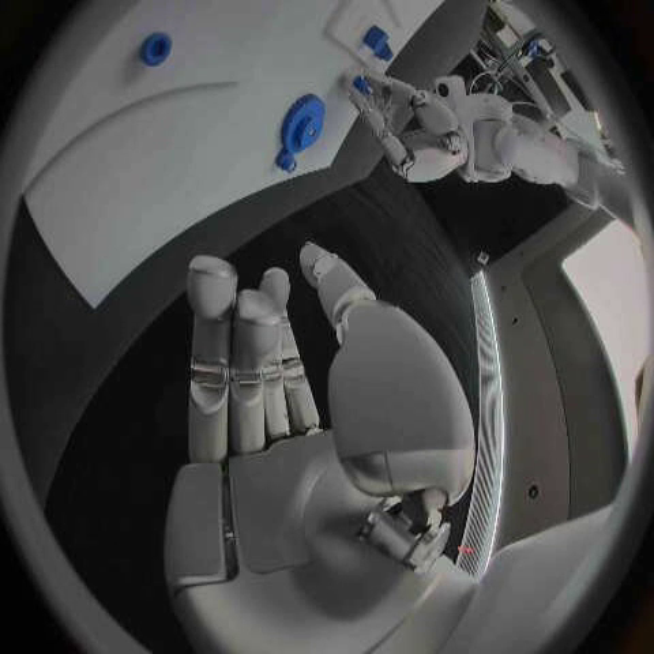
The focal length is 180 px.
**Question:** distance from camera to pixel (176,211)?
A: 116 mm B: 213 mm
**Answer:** A

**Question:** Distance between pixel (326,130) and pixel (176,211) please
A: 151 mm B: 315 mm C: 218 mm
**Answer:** C

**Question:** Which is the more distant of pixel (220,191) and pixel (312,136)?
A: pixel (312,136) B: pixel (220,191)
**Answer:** A

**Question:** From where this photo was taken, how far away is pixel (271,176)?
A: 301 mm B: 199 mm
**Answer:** B

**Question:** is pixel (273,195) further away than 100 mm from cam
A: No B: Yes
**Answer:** B

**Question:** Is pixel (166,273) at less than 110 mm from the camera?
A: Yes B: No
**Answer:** B

